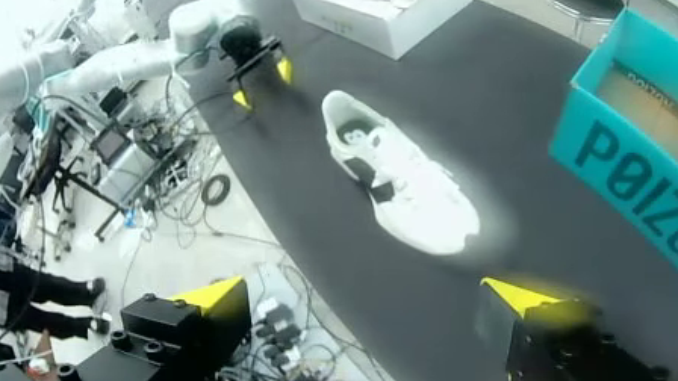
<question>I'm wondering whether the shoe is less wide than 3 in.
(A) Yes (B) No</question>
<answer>B</answer>
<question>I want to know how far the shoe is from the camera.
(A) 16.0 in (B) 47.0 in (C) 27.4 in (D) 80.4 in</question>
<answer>A</answer>
